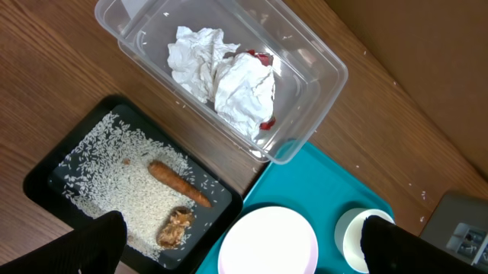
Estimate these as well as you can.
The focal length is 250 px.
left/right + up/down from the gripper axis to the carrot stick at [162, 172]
The in-plane displacement from the gripper axis to the carrot stick at [162, 172] amounts to 129 mm to the left and 145 mm down.
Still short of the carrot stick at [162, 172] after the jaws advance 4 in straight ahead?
yes
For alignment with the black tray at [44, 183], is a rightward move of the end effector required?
no
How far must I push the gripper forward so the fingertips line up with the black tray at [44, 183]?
About 225 mm along the axis.
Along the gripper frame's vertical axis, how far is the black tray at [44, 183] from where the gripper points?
For the arm to point straight at the black tray at [44, 183], its up/down shift in the gripper's frame is 148 mm down.
